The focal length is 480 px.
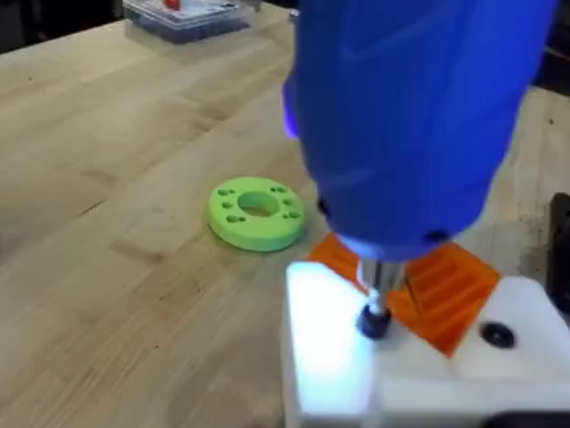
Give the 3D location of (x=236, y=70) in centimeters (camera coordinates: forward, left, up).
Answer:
(71.7, 7.3, 21.6)

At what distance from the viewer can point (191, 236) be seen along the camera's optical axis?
412mm

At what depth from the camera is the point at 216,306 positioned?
35.7 centimetres

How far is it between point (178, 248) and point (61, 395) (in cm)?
14.7

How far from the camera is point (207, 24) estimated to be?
78.6 centimetres

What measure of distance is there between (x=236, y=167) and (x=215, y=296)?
7.21 inches

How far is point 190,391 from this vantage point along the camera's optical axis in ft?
0.984

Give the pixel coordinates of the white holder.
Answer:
[329, 350]

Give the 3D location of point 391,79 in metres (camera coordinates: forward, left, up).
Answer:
(0.080, -0.018, 0.022)

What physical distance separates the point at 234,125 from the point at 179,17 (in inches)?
11.32

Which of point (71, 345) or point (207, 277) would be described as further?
point (207, 277)

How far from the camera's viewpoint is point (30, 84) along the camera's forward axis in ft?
1.880

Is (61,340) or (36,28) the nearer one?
(61,340)

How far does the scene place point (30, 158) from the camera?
0.457 meters

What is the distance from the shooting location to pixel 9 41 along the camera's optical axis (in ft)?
8.663

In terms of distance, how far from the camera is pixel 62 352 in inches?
11.99

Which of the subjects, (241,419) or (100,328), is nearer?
(241,419)

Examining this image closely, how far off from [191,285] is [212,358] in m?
0.068
